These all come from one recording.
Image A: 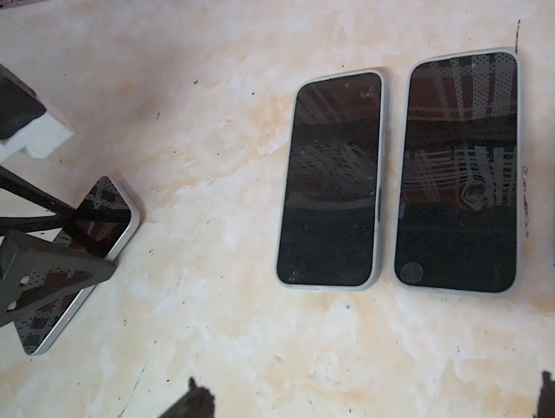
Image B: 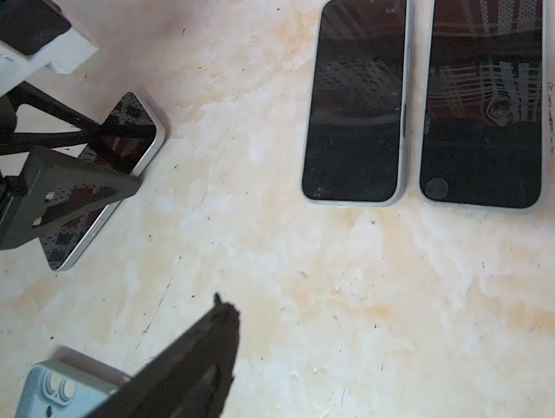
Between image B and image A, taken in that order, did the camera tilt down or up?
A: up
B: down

A: up

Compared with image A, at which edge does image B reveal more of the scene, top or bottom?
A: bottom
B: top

A: bottom

